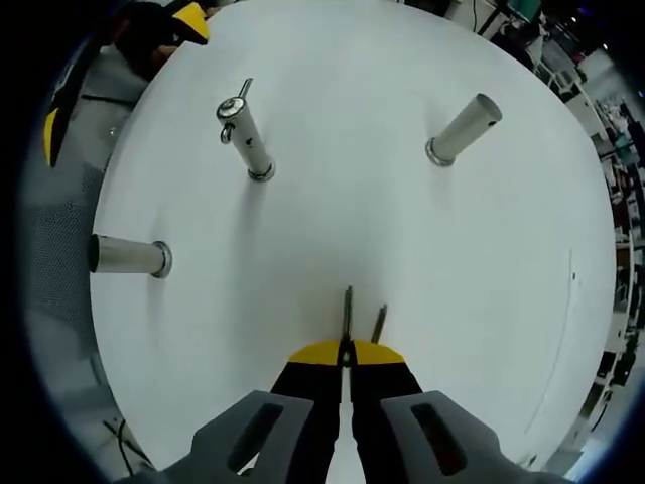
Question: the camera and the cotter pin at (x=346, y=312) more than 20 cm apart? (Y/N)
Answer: N

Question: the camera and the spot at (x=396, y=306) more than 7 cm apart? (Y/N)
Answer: Y

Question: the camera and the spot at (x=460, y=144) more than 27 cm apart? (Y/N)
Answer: N

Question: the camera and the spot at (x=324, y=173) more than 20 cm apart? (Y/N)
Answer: N

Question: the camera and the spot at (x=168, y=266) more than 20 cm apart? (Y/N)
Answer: N

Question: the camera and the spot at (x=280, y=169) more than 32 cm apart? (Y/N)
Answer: N

